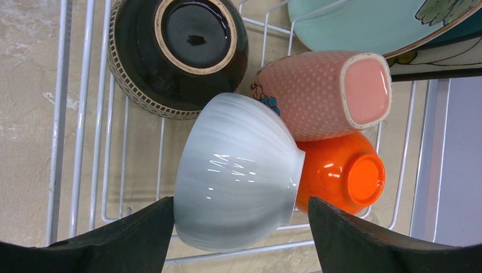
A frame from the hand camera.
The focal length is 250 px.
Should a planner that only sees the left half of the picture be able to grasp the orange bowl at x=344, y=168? no
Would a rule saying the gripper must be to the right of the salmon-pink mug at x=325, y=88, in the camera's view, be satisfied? no
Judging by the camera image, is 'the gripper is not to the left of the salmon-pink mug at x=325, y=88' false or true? false
